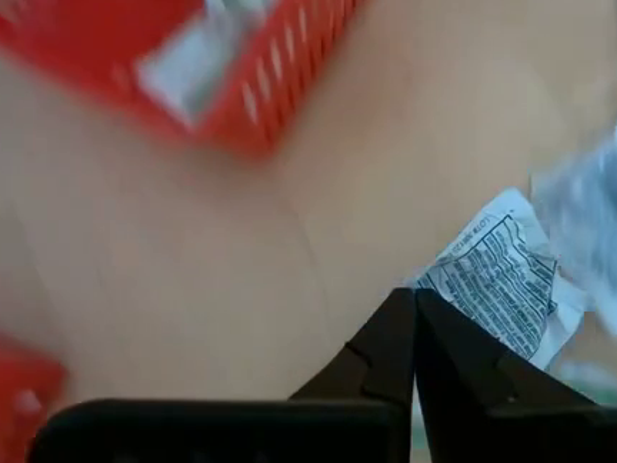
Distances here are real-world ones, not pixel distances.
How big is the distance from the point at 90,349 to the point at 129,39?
0.404 ft

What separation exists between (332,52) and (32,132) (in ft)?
0.42

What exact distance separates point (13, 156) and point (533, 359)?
21.0 centimetres

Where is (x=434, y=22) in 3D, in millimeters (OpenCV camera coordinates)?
(47, -78, 166)

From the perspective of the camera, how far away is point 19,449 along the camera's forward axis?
0.519 ft

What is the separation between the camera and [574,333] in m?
0.13

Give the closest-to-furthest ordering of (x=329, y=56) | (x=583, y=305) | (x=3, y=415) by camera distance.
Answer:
(x=583, y=305) → (x=3, y=415) → (x=329, y=56)

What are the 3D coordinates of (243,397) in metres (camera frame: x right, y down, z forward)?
(-0.021, 0.055, 0.157)

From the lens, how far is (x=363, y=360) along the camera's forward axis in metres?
0.07

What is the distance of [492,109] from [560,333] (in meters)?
0.08

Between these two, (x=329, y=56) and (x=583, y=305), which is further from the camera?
(x=329, y=56)

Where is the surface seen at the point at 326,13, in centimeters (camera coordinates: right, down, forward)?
(0.6, -6.9, 14.7)

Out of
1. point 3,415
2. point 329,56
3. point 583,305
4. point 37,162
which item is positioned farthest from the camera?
point 37,162

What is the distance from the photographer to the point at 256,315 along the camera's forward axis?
16.0cm

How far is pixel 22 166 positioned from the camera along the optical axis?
200 millimetres

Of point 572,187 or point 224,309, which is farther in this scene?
point 224,309

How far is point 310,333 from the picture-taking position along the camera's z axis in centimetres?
15.4

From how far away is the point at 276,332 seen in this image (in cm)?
15.7

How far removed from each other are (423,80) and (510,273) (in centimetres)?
7.6

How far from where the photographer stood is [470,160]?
0.495 feet

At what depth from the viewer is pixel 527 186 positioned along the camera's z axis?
14.3 centimetres

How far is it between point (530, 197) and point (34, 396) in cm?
16.9
